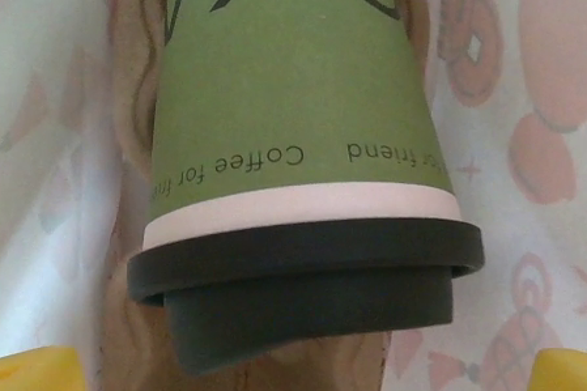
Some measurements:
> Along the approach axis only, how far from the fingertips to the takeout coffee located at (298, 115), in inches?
approximately 1.0 inches
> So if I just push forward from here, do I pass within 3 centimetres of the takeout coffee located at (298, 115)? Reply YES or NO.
NO
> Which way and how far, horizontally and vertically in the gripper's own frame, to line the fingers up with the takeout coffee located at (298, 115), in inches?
left: 0.1 inches; up: 1.6 inches
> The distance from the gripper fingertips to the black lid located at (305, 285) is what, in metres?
approximately 0.017 metres
